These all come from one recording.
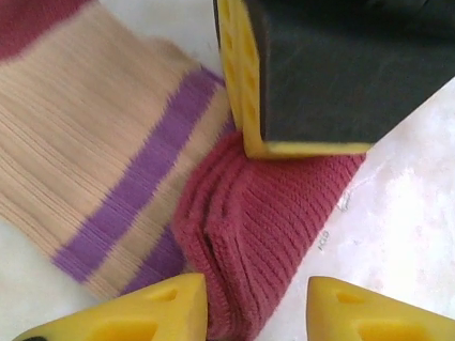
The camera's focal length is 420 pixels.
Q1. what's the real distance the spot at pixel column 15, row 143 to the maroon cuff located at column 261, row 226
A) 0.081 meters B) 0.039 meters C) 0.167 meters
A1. A)

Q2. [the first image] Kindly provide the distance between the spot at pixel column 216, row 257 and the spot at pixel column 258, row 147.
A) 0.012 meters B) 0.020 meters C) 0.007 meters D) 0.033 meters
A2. D)

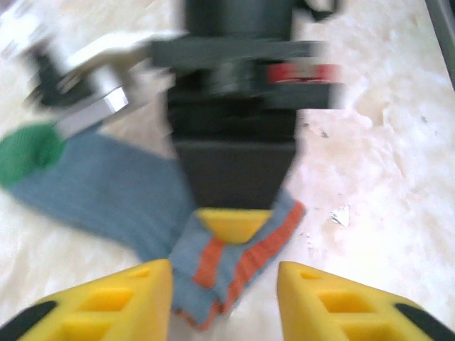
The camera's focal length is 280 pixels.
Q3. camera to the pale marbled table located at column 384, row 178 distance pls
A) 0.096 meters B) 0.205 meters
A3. B)

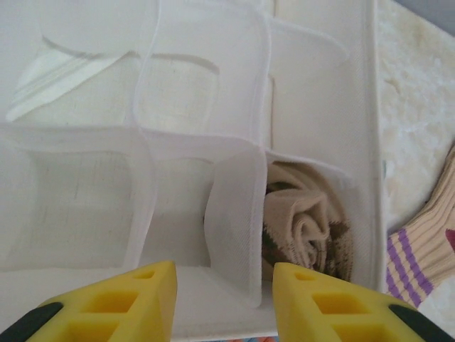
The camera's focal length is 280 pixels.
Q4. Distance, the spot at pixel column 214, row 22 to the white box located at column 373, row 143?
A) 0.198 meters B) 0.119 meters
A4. B)

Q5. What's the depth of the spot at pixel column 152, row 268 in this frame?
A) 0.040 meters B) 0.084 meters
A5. B)

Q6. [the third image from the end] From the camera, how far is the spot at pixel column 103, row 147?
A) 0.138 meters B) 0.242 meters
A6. A)

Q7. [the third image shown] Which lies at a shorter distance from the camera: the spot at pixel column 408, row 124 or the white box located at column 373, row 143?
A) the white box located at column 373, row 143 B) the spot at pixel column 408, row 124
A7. A)

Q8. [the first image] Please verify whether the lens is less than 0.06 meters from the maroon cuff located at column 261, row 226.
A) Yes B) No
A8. B)

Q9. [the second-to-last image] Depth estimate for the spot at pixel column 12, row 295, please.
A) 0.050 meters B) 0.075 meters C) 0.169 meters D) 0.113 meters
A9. C)

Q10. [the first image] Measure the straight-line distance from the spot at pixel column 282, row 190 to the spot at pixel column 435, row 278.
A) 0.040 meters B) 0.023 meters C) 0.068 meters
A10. C)

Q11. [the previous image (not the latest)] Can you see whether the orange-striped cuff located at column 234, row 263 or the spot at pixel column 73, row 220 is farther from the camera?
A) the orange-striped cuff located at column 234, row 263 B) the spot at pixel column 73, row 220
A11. B)

